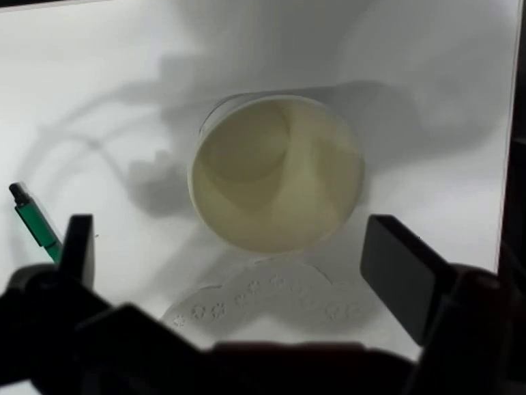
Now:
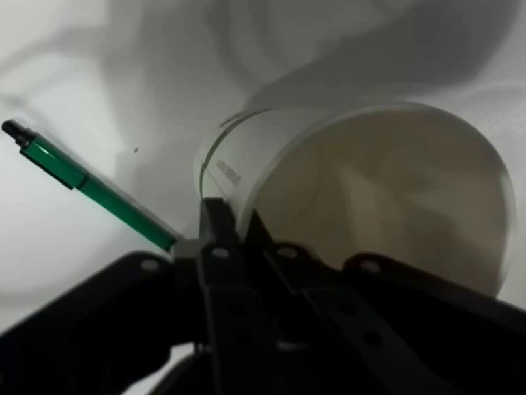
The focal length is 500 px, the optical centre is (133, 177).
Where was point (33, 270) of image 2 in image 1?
out of view
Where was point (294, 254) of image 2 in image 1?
on the gripper
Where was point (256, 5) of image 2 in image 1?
[206, 171]
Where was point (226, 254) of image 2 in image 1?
on the gripper
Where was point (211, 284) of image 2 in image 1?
on the gripper
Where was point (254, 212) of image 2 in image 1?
on the gripper
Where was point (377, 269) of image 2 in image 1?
on the gripper
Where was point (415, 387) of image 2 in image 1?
on the gripper
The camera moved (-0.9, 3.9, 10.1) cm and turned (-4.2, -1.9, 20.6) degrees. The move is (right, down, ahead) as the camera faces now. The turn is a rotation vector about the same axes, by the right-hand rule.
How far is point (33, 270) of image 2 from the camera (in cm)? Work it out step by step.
Same point in image 1: out of view, so can't triangulate
Depth ≈ 31.4 cm
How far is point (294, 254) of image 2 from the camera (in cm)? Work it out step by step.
Same point in image 1: it moves with the camera, so can't triangulate
Depth ≈ 12.7 cm
